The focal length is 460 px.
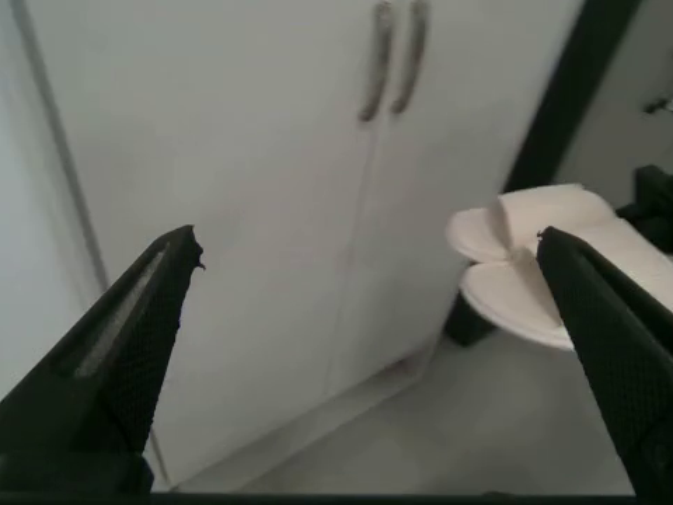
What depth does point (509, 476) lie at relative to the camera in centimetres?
89.7

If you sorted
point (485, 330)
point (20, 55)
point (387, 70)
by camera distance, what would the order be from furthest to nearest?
point (485, 330) > point (387, 70) > point (20, 55)

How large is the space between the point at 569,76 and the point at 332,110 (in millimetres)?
353

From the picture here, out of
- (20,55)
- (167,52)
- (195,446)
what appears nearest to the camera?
(20,55)

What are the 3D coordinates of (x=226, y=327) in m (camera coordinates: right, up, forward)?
(-0.117, -0.079, 0.480)

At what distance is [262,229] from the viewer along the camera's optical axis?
43.1 centimetres

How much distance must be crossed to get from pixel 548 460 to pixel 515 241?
0.814m

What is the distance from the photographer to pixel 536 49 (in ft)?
1.841

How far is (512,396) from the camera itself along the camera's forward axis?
3.378 ft

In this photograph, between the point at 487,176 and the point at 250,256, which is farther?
the point at 487,176

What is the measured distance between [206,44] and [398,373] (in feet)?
2.732

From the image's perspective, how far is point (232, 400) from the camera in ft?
1.880

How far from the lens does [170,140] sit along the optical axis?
0.318m

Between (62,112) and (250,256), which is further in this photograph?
(250,256)

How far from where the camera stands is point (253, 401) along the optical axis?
61.4 cm

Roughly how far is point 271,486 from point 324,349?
1.040ft

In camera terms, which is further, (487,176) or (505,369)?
(505,369)

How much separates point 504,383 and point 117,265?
943 mm

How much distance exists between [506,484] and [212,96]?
2.940ft

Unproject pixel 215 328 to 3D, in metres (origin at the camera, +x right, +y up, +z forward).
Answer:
(-0.126, -0.079, 0.469)

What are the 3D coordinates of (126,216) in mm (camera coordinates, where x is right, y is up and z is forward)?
(-152, 26, 328)

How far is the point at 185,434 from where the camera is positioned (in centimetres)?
54.9

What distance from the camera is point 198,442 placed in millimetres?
581
